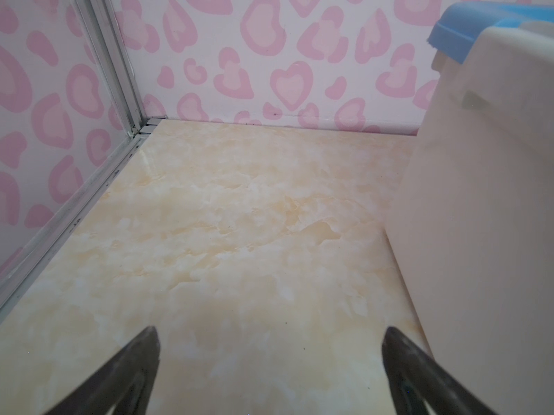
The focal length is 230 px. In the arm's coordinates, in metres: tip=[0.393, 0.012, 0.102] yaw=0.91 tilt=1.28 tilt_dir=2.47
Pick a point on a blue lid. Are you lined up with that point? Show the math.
Blue lid: at (465, 19)
Where the gripper would land if lowered vertically: (261, 394)
Gap right in the picture ≈ 0.111 m
Gap up in the picture ≈ 0.129 m
Picture right, in the arm's axes = (cos(yaw), sin(yaw)) = (cos(0.91), sin(0.91)) = (0.614, 0.790)
Picture up, in the arm's axes = (-sin(yaw), cos(yaw)) = (-0.790, 0.614)
Move = gap right × picture right + gap up × picture up = 0.111 × (0.614, 0.790) + 0.129 × (-0.790, 0.614) = (-0.034, 0.167) m
Target = tip + move = (0.393, 0.012) + (-0.034, 0.167) = (0.359, 0.179) m
Distance to move = √((-0.034)² + 0.167²) = 0.170 m
Lined up (within 0.02 m)? 0.170 ≥ 0.02, so no
